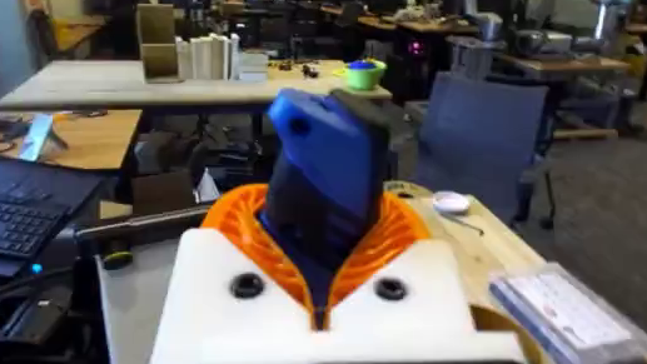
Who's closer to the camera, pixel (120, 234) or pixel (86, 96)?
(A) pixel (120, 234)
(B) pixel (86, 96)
A
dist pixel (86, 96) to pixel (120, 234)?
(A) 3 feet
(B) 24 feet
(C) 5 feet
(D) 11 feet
C
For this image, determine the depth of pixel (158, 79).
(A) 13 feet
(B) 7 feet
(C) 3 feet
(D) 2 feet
B
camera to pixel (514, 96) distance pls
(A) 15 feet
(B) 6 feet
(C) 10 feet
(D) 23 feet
B
